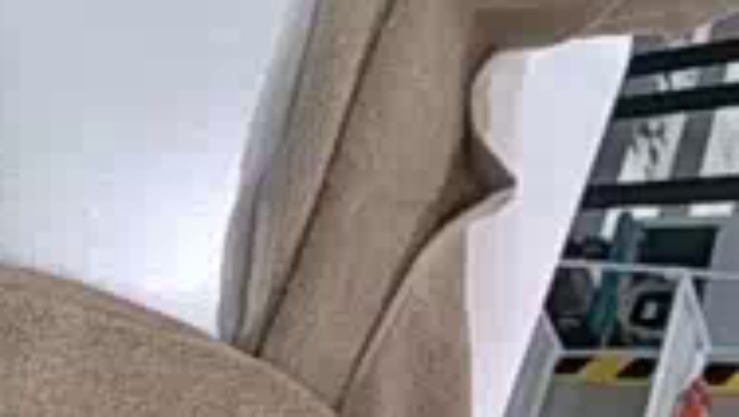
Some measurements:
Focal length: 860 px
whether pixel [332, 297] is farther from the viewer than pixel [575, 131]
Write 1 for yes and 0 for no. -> 0
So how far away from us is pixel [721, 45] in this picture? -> About 187.5 cm.
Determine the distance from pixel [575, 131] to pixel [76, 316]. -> About 40.1 cm.
